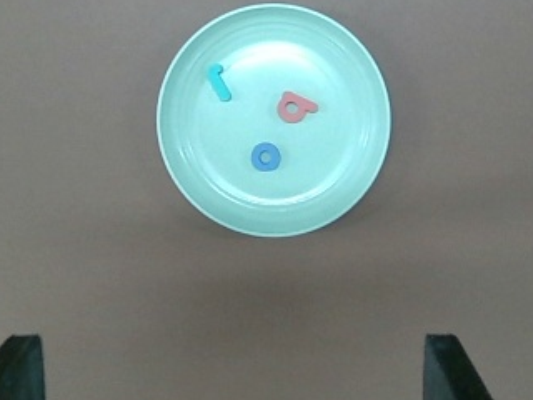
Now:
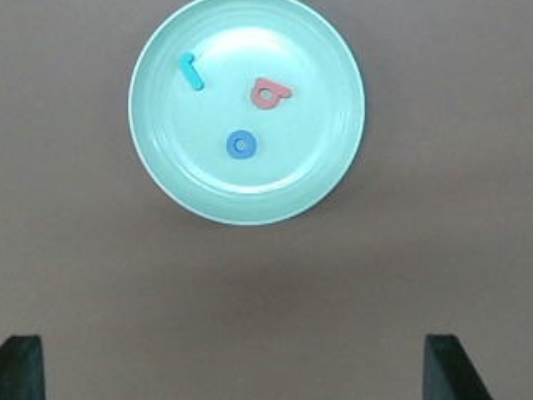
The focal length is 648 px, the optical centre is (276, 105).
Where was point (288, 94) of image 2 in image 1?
[315, 108]
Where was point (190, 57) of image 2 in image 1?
[219, 68]
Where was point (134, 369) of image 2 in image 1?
[148, 377]
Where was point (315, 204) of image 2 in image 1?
[336, 218]
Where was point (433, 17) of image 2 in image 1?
[460, 38]
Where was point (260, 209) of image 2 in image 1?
[283, 221]
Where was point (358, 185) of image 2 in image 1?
[380, 202]
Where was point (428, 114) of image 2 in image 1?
[452, 133]
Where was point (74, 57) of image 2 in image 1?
[103, 64]
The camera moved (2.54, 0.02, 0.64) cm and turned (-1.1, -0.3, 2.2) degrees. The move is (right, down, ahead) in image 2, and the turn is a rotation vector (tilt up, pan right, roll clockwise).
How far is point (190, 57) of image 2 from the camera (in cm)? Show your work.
In image 1: (219, 68)
Lens distortion: small
Corrected for the turn = (219, 68) rotated by (1.1, 0.3, -2.2) degrees = (221, 58)
Disparity in x = 221 - 190 = 31 px
Pixels from centre = 221 - 276 = -55 px
Depth = (focal length * move right - pixels from centre * move ahead) / disparity = (648 * 2.54 - (-55) * 0.64) / 31 = (1645.92 - (-35.2)) / 31 = 1681.12 / 31 = 54.2 cm
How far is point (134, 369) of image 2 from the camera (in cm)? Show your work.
In image 1: (148, 377)
Lens distortion: small
Corrected for the turn = (148, 377) rotated by (1.1, 0.3, -2.2) degrees = (163, 367)
Disparity in x = 163 - 134 = 29 px
Pixels from centre = 163 - 276 = -113 px
Depth = (focal length * move right - pixels from centre * move ahead) / disparity = (648 * 2.54 - (-113) * 0.64) / 29 = (1645.92 - (-72.32)) / 29 = 1718.24 / 29 = 59.2 cm
